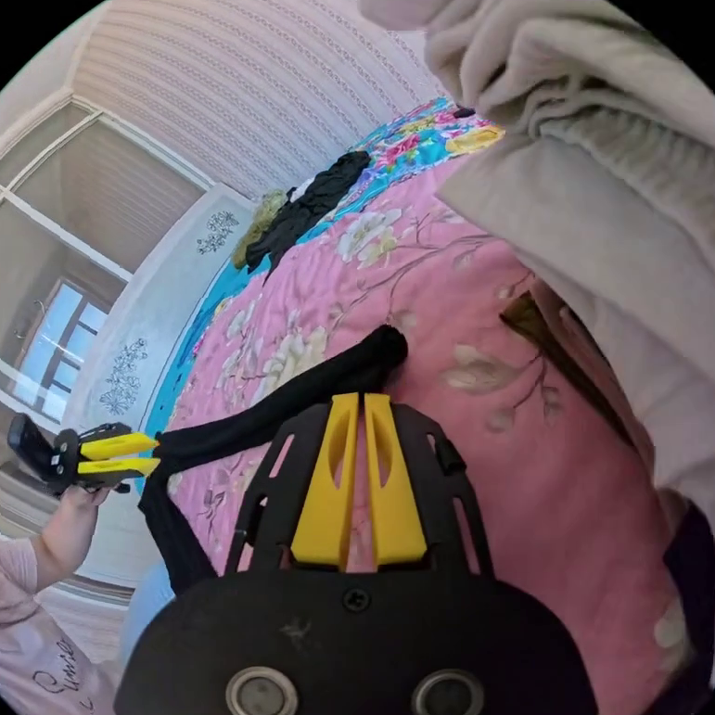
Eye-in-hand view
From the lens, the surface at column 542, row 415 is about 13 cm away.
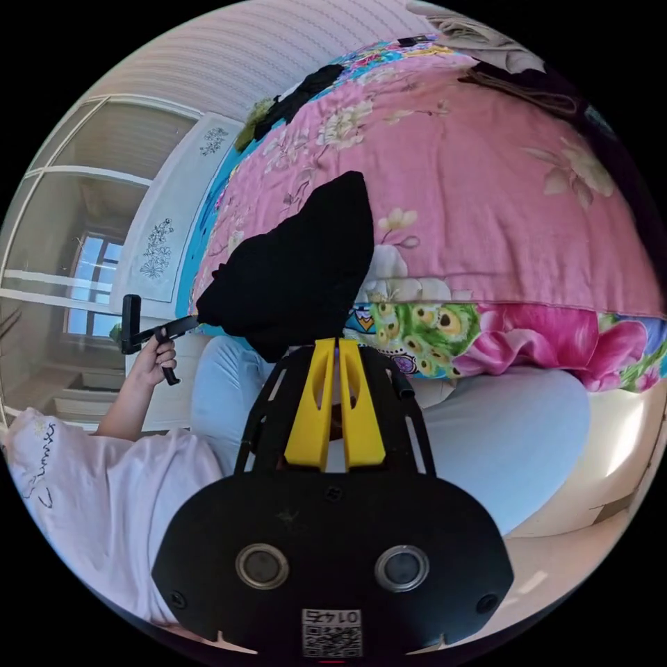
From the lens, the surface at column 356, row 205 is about 20 cm away.
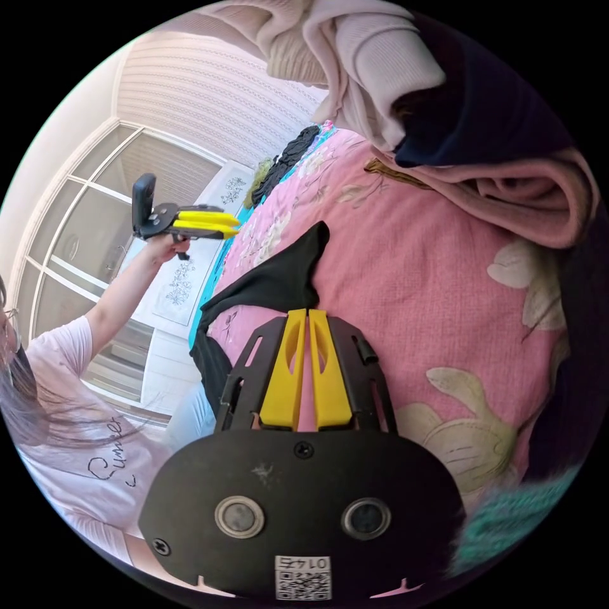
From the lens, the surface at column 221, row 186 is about 147 cm away.
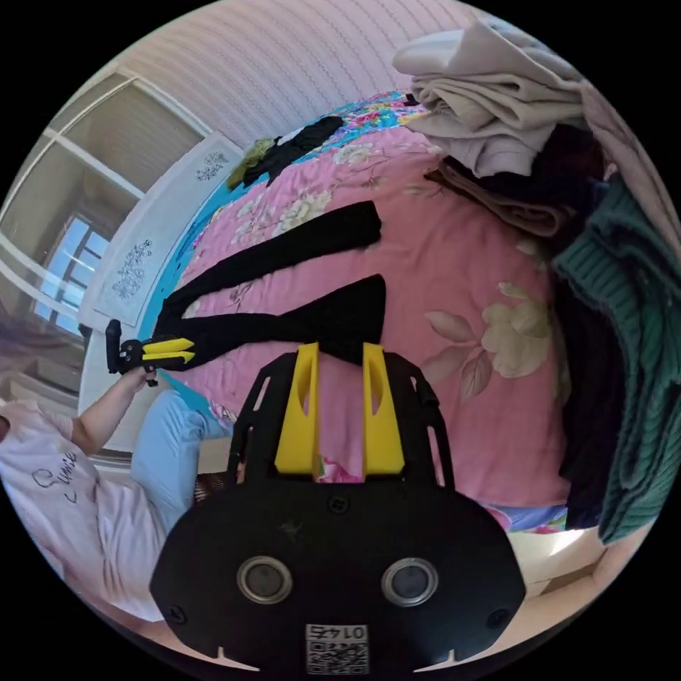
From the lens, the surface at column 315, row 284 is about 29 cm away.
